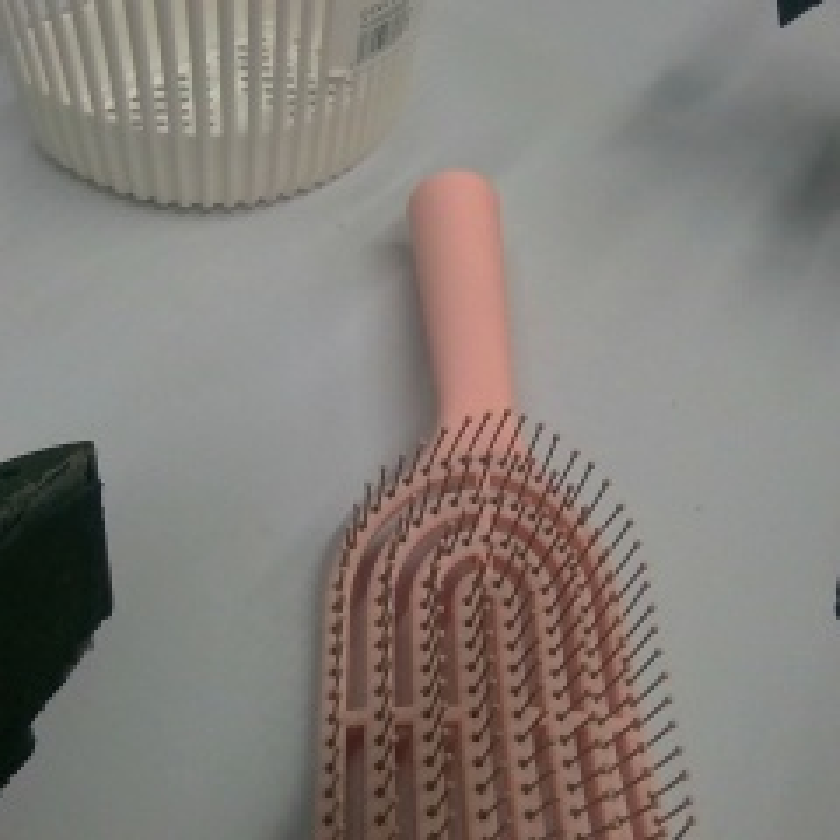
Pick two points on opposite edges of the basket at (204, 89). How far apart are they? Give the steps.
Actual size ≈ 12.6 cm
Edges: (26, 103), (400, 103)
Size in the image = 400 − 26 = 374 px
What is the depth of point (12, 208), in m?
0.246
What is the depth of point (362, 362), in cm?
22.9
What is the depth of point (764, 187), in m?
0.325
